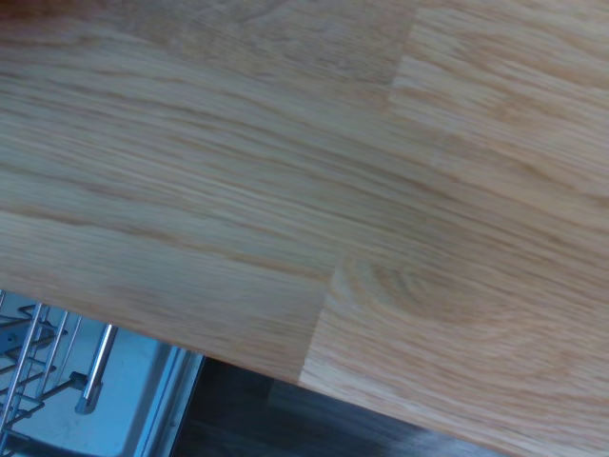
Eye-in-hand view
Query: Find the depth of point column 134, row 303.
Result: Estimated at 194 millimeters.
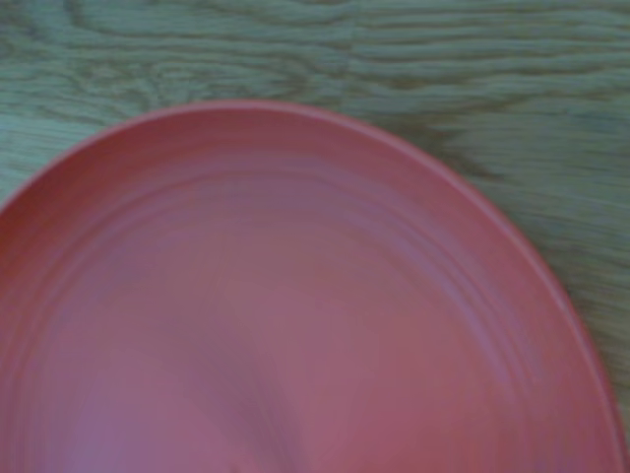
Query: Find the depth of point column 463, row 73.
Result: Estimated at 211 millimeters.
